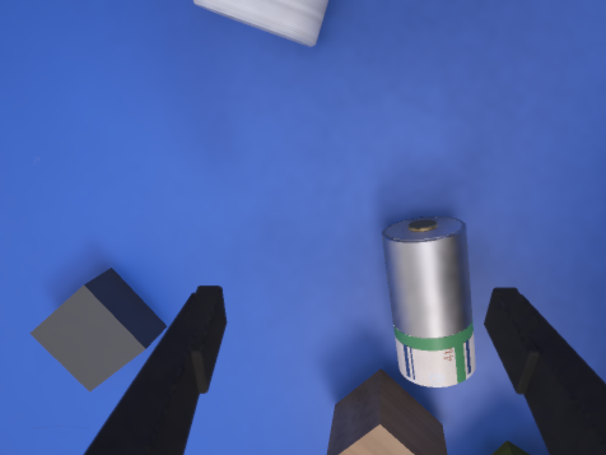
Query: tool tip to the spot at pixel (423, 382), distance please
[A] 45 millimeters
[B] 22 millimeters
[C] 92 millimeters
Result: [A]
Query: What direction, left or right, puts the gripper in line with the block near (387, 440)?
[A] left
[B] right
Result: [B]
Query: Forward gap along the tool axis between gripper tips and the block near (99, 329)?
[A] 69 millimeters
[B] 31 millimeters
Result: [B]
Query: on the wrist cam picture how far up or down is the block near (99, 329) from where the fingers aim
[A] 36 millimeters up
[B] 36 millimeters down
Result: [B]
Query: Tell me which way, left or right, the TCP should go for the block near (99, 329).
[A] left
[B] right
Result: [A]
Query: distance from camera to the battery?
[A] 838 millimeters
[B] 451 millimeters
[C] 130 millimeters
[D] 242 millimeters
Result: [C]
